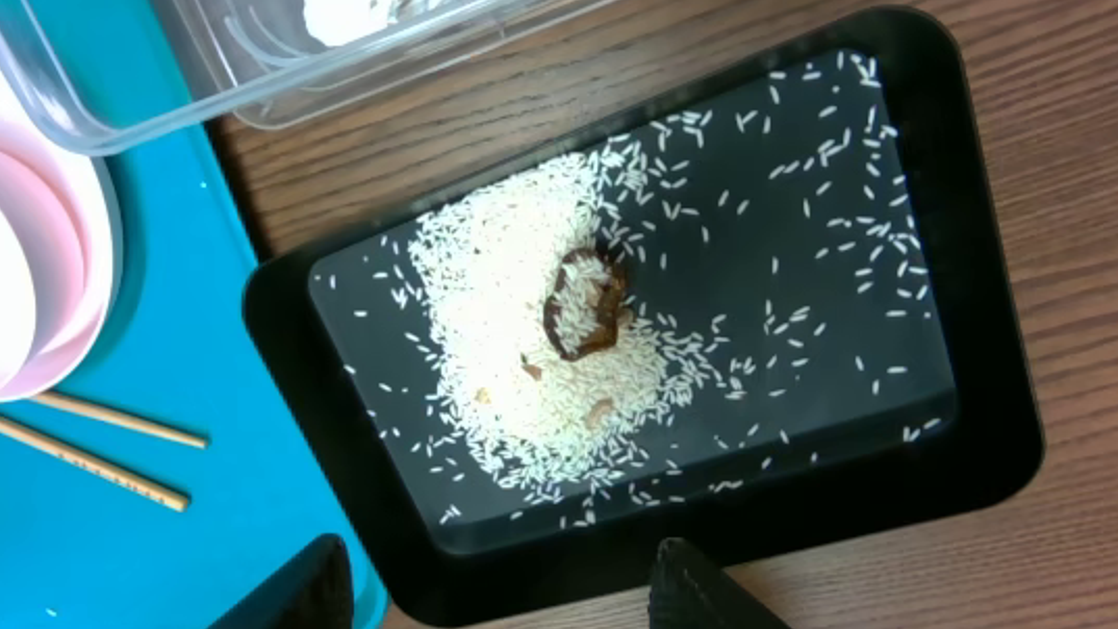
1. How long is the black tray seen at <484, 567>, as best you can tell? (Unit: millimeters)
The estimated length of the black tray seen at <484, 567> is 274 mm.
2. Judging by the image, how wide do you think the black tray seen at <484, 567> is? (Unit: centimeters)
The estimated width of the black tray seen at <484, 567> is 18.9 cm.
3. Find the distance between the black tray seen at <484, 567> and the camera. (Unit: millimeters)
The black tray seen at <484, 567> is at a depth of 336 mm.
